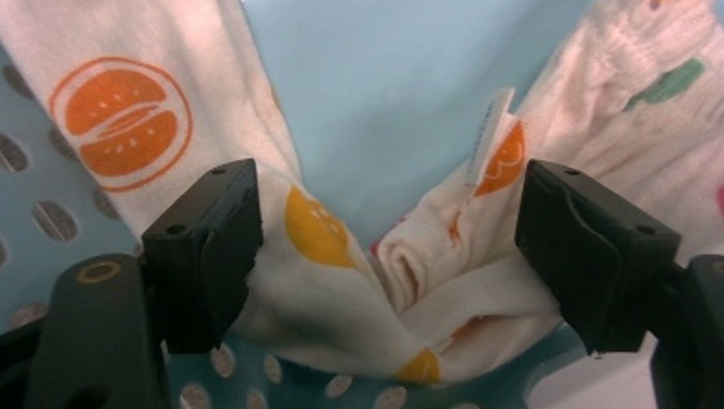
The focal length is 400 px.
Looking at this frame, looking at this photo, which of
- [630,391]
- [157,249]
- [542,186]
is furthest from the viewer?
[630,391]

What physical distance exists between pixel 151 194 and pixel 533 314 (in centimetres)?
9.8

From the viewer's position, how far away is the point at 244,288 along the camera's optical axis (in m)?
0.09

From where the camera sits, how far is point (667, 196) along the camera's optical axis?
96 millimetres

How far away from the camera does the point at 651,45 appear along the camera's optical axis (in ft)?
0.33

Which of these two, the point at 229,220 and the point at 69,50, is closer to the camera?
the point at 229,220

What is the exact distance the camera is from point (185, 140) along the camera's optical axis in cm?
10.5

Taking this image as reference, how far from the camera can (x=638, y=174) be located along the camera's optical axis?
0.10 metres

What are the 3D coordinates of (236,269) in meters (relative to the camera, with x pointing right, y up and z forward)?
(-0.026, -0.013, 0.082)

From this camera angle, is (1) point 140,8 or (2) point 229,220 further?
(1) point 140,8

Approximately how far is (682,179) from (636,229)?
4.8 centimetres

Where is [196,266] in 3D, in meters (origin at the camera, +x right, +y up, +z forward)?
(-0.028, -0.010, 0.067)

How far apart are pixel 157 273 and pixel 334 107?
7.5 cm

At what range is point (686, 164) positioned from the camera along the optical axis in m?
0.10

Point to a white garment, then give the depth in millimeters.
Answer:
(341, 284), 98 millimeters

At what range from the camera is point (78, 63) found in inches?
4.11

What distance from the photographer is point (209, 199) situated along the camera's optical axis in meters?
0.08
